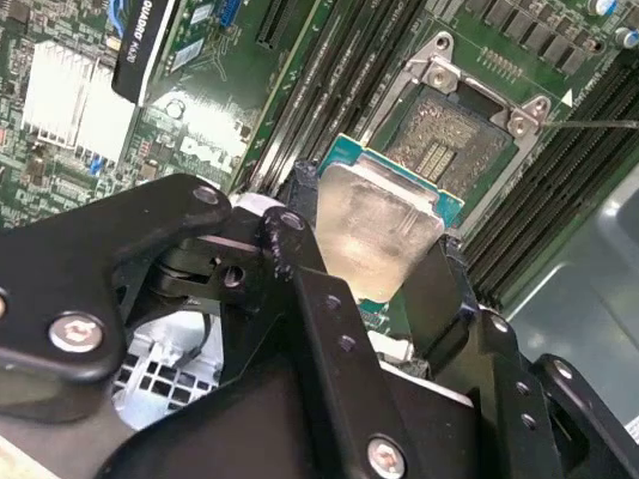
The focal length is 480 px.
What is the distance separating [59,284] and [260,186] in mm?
177

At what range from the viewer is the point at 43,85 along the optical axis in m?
0.212

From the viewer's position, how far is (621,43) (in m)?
0.198

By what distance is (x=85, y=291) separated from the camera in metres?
0.068

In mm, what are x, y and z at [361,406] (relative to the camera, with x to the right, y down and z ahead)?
(6, 24, 67)

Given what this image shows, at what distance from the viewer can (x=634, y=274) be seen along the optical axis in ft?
0.684

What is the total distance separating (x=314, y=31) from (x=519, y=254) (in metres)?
0.160

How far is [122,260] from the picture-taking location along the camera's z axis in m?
0.078

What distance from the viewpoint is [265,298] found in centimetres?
9.9

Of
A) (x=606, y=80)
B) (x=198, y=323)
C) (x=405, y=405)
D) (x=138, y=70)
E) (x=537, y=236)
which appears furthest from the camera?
(x=198, y=323)

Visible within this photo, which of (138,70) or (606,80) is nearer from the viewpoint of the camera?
(138,70)

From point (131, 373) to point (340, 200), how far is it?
0.225 meters

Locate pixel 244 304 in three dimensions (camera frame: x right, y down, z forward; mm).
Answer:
(-17, 15, 108)

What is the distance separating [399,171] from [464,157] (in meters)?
0.104

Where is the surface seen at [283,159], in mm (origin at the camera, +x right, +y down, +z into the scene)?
(-18, -39, 234)

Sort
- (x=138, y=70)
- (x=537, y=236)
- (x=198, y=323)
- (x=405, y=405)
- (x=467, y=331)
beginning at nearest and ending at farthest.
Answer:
(x=405, y=405) < (x=467, y=331) < (x=138, y=70) < (x=537, y=236) < (x=198, y=323)

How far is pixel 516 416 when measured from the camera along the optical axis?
8.2cm

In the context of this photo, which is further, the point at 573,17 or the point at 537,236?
the point at 537,236

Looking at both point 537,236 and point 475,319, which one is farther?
point 537,236

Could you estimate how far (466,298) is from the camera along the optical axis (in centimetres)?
12.6

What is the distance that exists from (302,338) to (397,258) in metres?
0.079

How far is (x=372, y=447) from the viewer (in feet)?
0.201
